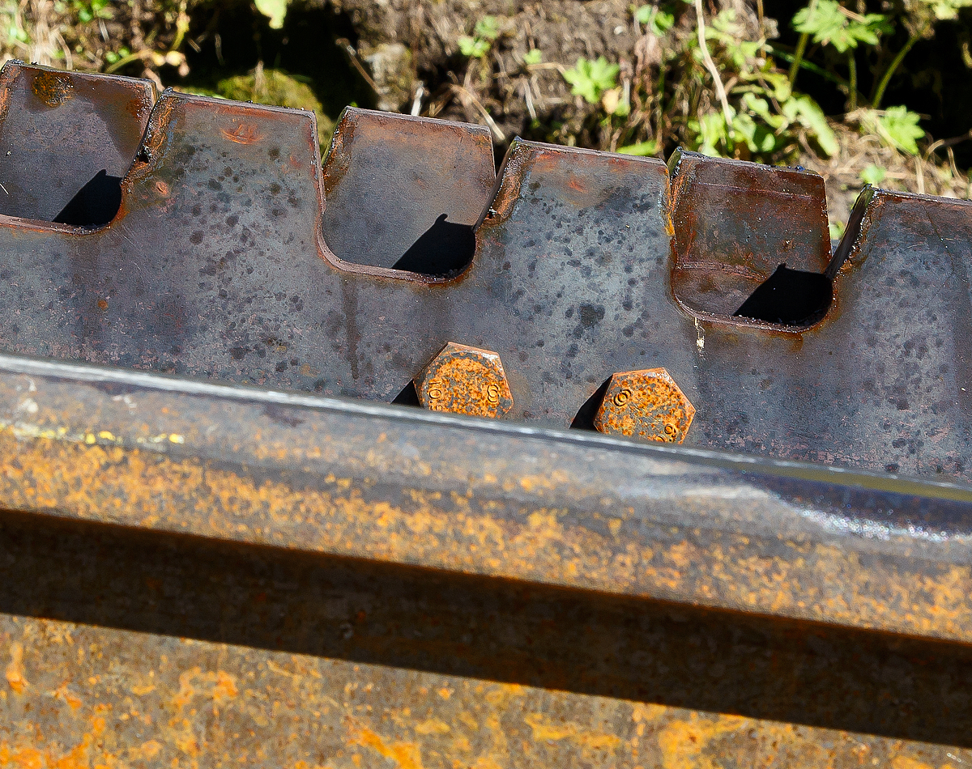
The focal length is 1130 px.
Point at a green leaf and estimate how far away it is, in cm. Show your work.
Pixel: (812, 121)
Opposite edges: (791, 98), (837, 150)
Size in the image = sqrt((837 - 791)^2 + (150 - 98)^2) = 69 px
True size ≈ 3.6 cm
Distance from the camera = focal length * true size / size in the image = 1130 * 3.6 / 69 = 59.0 cm
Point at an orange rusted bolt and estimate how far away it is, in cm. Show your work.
Pixel: (645, 407)
Opposite edges: (601, 401), (694, 414)
Size in the image = sqrt((694 - 601)^2 + (414 - 401)^2) = 94 px
True size ≈ 3.0 cm
Distance from the camera = focal length * true size / size in the image = 1130 * 3.0 / 94 = 36.1 cm
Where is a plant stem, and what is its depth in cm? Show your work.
Pixel: (894, 66)
Opposite edges: (871, 105), (929, 21)
Size in the image = sqrt((929 - 871)^2 + (105 - 21)^2) = 102 px
True size ≈ 5.4 cm
Distance from the camera = focal length * true size / size in the image = 1130 * 5.4 / 102 = 59.8 cm
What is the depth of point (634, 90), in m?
0.583
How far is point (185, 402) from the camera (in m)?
0.290
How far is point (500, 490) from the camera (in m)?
0.287
